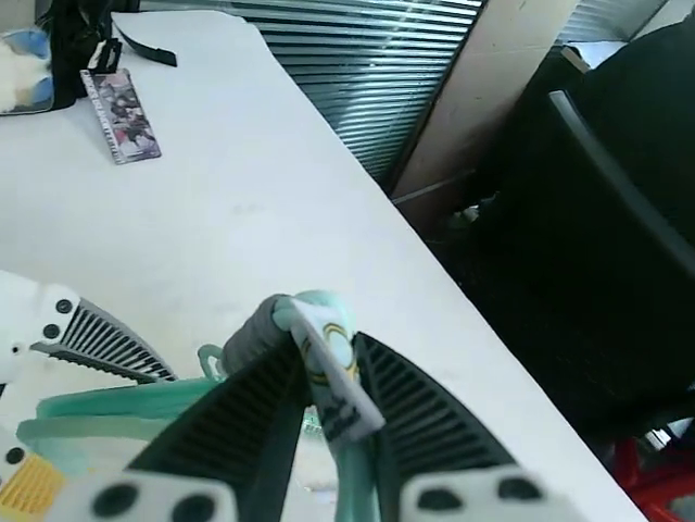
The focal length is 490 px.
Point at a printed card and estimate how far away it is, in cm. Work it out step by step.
Position in the image: (122, 114)
Edges: (104, 74), (139, 160)
Size in the image = sqrt((139 - 104)**2 + (160 - 74)**2) = 93 px
Actual size ~ 9.4 cm
Depth = focal length * actual size / size in the image = 490 * 9.4 / 93 = 49.5 cm
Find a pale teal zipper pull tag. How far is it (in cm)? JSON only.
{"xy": [325, 359], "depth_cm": 11.2}
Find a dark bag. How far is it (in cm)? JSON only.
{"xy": [76, 33], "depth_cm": 45.9}
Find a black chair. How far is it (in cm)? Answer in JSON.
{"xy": [608, 219], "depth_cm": 55.8}
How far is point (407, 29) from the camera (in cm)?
97.8
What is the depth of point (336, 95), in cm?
101.5
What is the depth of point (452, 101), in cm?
100.1
